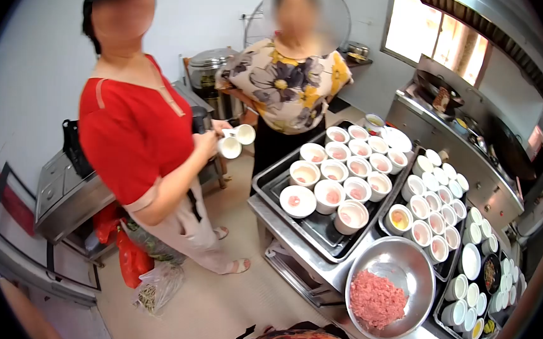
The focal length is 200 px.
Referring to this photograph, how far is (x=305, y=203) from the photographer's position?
0.60 metres

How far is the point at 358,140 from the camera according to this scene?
74.8 cm

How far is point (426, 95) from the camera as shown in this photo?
4.110ft

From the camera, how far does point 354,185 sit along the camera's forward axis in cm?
62.8

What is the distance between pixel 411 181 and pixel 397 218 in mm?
166

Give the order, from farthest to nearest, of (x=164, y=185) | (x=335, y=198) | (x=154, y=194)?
1. (x=335, y=198)
2. (x=164, y=185)
3. (x=154, y=194)

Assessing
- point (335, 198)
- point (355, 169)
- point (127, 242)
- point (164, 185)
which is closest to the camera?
point (164, 185)

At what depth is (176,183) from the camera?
1.355ft

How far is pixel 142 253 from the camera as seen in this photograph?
970 mm

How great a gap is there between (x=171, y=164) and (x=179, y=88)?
119.1 cm

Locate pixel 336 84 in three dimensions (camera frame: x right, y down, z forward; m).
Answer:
(0.293, -0.381, 0.786)

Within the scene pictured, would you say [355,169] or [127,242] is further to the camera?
[127,242]

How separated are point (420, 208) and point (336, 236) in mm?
342

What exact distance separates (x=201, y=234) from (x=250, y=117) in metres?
1.13

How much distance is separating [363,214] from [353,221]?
0.140 feet

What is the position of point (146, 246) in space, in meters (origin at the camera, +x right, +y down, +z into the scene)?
(-0.782, 0.488, 0.970)

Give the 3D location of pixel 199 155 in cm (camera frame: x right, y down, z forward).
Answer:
(-19.2, -3.8, 49.3)

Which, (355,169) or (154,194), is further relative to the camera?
(355,169)

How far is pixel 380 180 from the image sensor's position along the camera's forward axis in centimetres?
62.6

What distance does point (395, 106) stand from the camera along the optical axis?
53.91 inches

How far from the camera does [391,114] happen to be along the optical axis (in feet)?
4.76

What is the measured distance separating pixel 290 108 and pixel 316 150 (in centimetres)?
20.3
